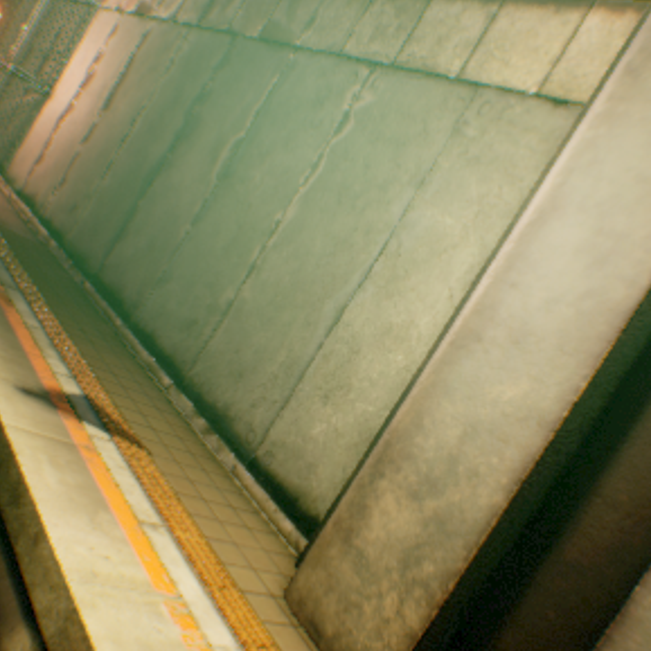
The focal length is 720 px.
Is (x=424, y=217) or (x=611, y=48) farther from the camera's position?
(x=424, y=217)

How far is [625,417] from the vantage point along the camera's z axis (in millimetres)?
4590

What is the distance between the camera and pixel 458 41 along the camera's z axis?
8.10m

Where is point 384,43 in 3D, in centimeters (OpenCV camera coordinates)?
(76, -343, 911)

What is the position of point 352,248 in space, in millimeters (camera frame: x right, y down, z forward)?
(332, -822, 8076)

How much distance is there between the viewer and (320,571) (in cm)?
544

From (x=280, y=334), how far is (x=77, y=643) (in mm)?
4722

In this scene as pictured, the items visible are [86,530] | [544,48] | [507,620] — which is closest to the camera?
[507,620]

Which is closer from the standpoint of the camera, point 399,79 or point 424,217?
point 424,217

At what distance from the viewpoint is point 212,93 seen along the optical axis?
12125 mm

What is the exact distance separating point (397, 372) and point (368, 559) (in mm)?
2133

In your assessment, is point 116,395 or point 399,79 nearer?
point 116,395

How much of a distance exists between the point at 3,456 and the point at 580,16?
6420 mm

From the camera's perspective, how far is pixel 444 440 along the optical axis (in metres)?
5.10

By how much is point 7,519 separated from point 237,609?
175cm

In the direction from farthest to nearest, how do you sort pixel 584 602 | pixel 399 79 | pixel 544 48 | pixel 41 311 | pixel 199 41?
pixel 199 41
pixel 41 311
pixel 399 79
pixel 544 48
pixel 584 602

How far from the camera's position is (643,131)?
495 cm

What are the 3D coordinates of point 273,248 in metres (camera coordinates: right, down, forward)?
(-0.61, -0.92, 9.14)

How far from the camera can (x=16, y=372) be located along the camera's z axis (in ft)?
23.3

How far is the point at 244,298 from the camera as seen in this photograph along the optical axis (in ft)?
30.1

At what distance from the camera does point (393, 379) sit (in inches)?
270

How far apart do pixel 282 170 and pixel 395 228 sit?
2.61m

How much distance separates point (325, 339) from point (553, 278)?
326cm
